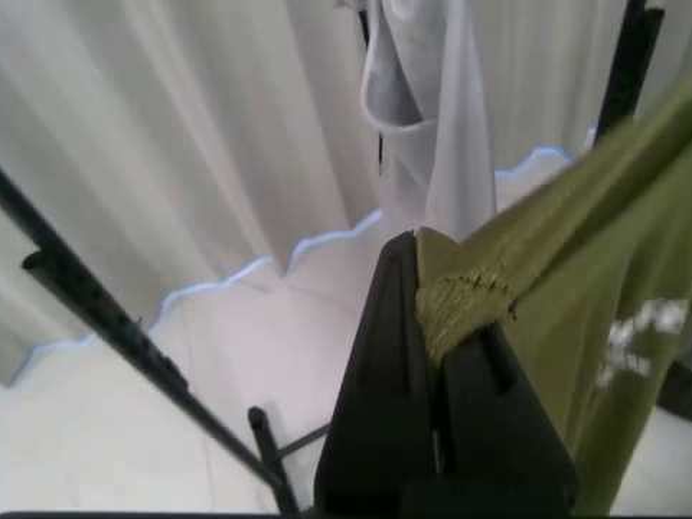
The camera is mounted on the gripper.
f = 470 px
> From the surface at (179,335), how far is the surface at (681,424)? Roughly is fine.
1.2 m.
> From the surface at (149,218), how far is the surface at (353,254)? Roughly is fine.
0.6 m.
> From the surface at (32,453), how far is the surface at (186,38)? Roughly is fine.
1.0 m.
